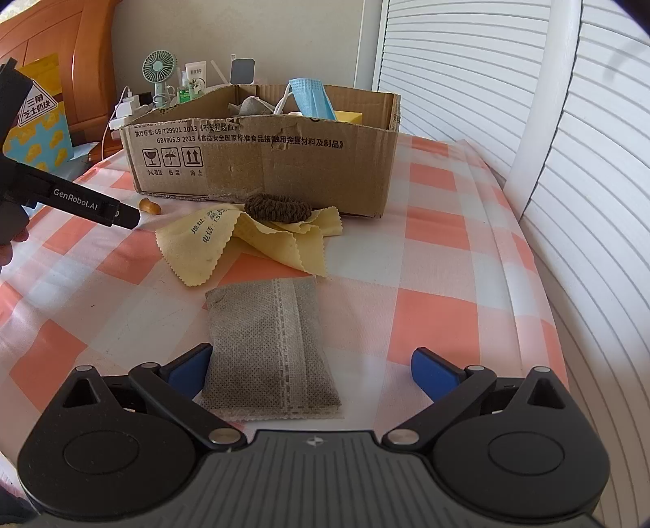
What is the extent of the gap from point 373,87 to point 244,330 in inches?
40.07

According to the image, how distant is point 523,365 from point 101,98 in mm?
1036

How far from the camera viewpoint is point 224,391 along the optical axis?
124 millimetres

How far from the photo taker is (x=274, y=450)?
5.3cm

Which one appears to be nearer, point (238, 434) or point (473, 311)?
point (238, 434)

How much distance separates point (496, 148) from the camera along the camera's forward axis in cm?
38.6

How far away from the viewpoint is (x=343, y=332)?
166 mm

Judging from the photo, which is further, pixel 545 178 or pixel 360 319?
pixel 545 178

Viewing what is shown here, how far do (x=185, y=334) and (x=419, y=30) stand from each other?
80.3 cm

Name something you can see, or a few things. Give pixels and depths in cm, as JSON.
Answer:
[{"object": "cardboard box", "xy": [260, 163], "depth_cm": 22.1}, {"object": "pouch", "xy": [270, 349], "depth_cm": 13.6}, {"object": "scrunchie", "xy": [278, 208], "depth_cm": 20.5}, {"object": "cloth", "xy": [260, 240], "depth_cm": 19.7}, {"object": "table", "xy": [447, 284], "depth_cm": 19.3}]

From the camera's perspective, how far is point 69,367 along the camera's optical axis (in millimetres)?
131

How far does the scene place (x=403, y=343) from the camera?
159 millimetres

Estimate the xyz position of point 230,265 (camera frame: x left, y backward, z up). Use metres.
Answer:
(0.057, -0.200, 0.009)

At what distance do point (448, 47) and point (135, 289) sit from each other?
669 mm

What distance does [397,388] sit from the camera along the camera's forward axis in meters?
0.140

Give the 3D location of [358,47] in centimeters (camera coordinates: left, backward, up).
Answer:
(-14.7, -78.2, 76.7)

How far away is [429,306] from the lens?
0.179 metres
